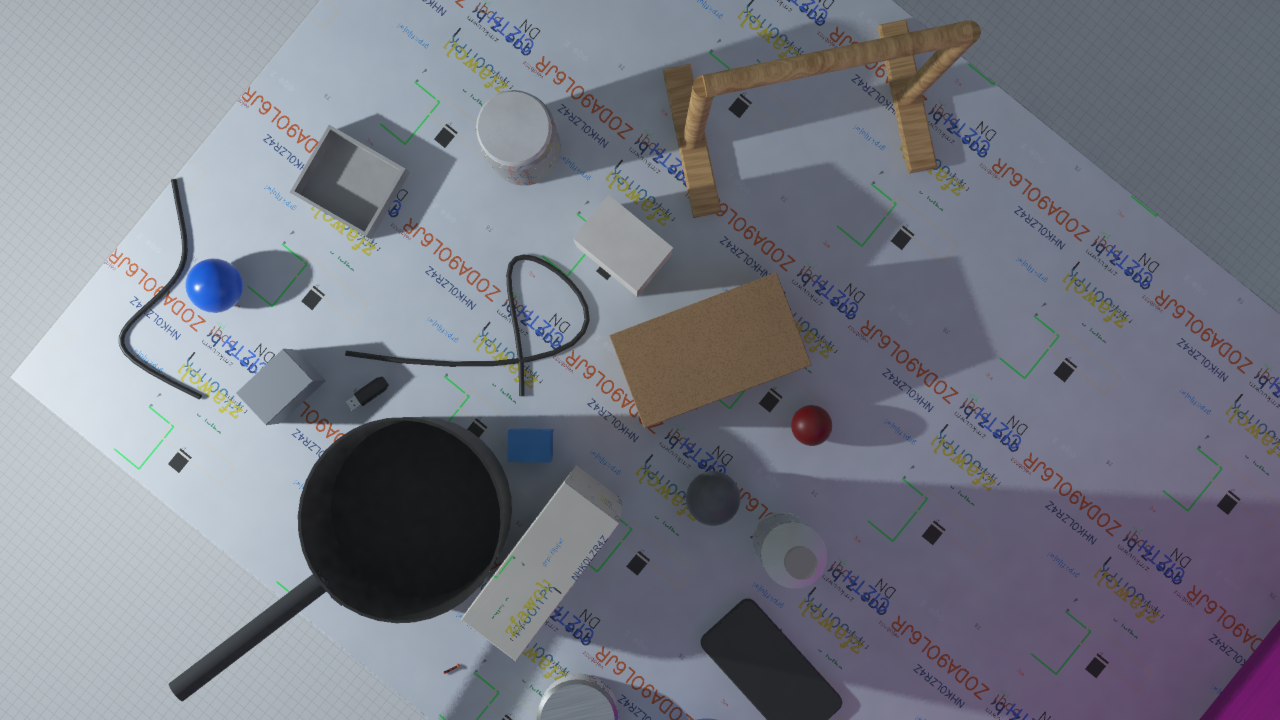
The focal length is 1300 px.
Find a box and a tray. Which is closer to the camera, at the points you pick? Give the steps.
Box: at (545, 563), depth ≈ 115.5 cm
Tray: at (350, 182), depth ≈ 137.4 cm
Comparison: 115.5 < 137.4
Answer: box
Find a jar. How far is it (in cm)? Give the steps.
Position in the image: (518, 137)
Edge pixels: (486, 159), (551, 116)
Span in pixels = sqrt((551 - 486)^2 + (159 - 116)^2) = 78 px
Actual span ≈ 7.5 cm
Distance from the camera = focal length * actual span / span in pixels = 1300 * 7.5 / 78 = 125.0 cm
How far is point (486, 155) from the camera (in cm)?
127.1
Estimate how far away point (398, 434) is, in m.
1.37
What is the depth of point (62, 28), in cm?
211.9
